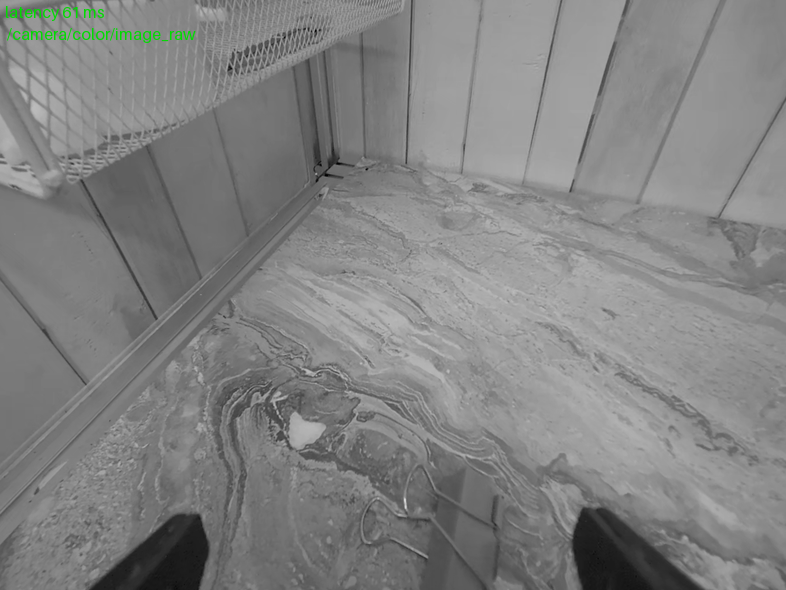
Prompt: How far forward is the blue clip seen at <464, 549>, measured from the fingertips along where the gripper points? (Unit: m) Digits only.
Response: 0.037

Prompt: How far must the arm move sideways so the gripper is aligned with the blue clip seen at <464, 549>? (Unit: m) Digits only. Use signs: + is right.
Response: 0.030

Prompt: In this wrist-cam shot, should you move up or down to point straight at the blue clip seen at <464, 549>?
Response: down

